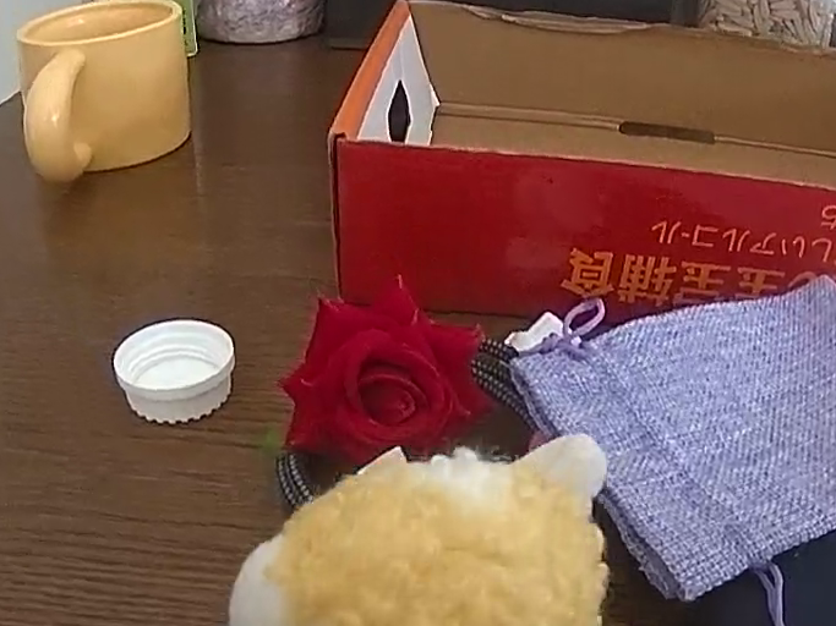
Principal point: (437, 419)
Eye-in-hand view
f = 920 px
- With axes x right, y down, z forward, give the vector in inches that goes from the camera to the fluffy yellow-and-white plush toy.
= [0.0, 1.1, 4.3]
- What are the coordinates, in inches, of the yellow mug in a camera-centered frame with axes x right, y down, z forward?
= [-6.5, -6.2, 17.3]
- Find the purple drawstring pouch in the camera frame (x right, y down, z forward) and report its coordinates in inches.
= [3.8, 0.2, 10.1]
